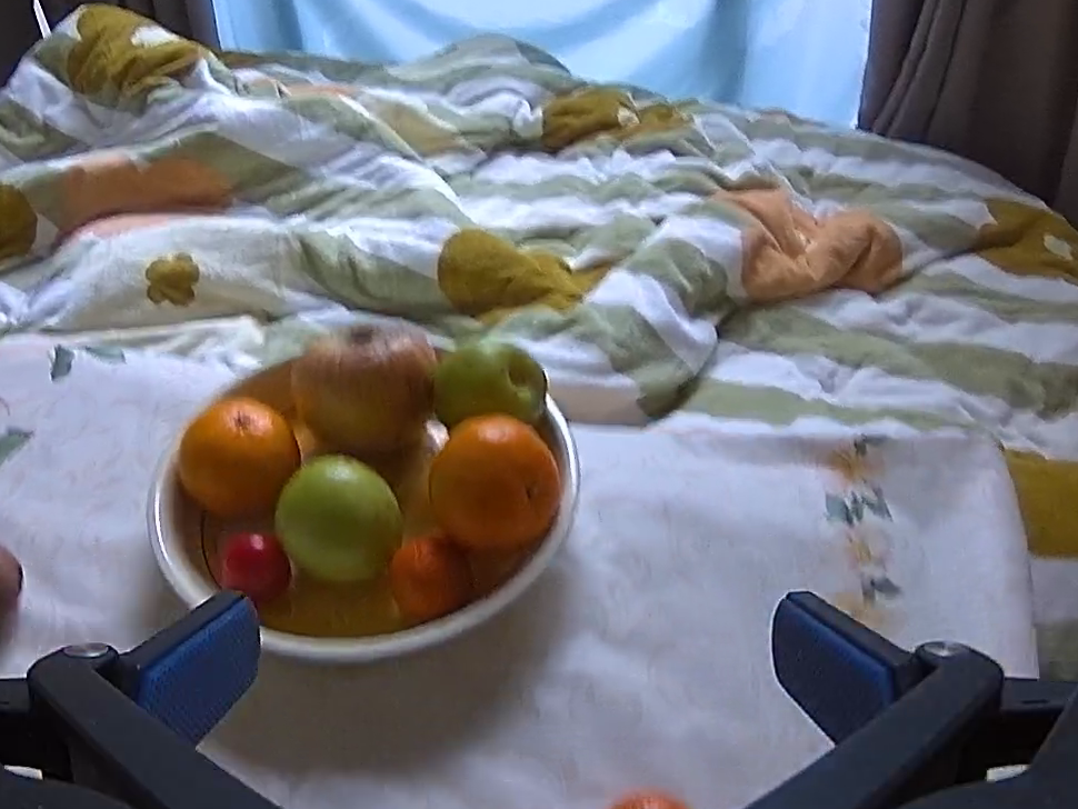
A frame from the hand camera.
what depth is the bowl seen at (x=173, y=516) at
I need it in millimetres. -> 357 mm
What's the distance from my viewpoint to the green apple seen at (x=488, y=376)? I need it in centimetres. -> 37.1 cm
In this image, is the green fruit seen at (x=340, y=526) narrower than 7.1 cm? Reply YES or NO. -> YES
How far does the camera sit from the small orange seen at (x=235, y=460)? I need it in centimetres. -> 35.4 cm
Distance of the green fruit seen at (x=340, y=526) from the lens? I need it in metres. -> 0.328 m
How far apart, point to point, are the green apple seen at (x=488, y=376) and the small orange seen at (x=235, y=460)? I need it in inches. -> 4.7 in
